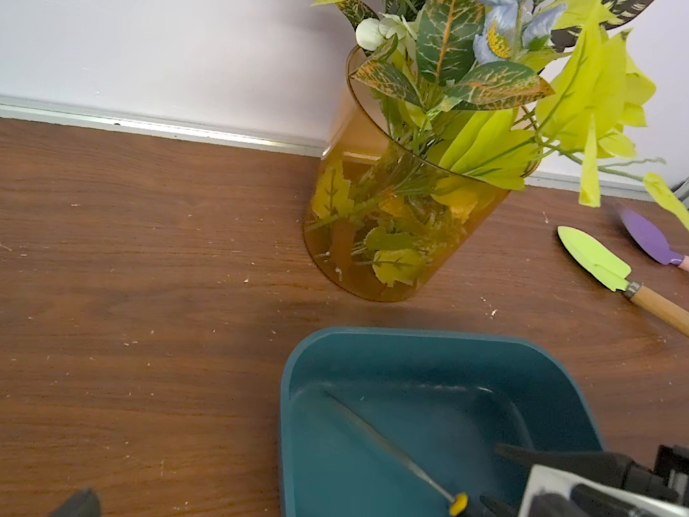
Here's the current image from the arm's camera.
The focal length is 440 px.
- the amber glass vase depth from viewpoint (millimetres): 371
